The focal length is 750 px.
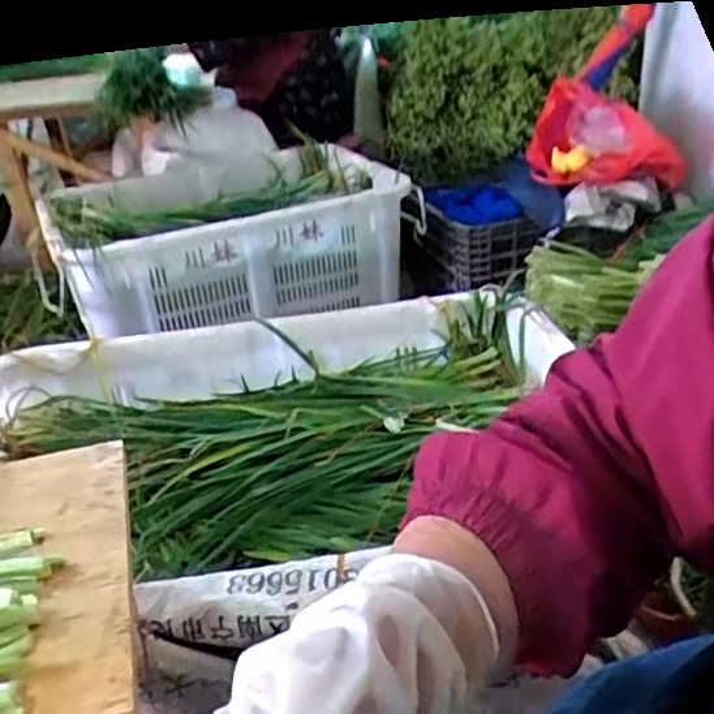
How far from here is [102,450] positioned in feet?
1.449

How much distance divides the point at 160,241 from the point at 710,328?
1.022 m

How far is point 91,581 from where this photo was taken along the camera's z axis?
1.163ft

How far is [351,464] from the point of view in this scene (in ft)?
2.555

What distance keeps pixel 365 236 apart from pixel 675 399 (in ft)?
3.637

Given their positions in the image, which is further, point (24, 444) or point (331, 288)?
point (331, 288)

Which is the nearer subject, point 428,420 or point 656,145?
point 428,420

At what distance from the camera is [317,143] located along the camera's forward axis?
1578 millimetres

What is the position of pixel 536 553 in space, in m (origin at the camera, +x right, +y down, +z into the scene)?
(0.065, 0.071, 0.274)

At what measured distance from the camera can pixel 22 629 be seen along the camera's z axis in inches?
12.65

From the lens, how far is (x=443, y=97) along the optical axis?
60.95 inches

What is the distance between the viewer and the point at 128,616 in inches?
13.12

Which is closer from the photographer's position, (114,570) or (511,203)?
(114,570)

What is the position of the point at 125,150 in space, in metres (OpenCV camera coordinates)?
(-0.435, -0.389, 1.416)

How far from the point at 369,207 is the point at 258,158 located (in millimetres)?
332

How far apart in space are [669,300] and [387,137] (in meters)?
1.433

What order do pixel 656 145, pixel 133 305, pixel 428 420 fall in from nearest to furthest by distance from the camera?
pixel 428 420, pixel 133 305, pixel 656 145

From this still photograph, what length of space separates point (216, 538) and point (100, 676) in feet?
1.420

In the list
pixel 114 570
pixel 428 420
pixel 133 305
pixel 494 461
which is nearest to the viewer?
pixel 494 461

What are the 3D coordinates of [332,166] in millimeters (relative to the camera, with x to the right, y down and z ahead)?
(-49, -385, 1520)

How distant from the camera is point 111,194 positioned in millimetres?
1439

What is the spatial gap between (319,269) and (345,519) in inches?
26.56

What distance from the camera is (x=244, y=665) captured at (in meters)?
0.230
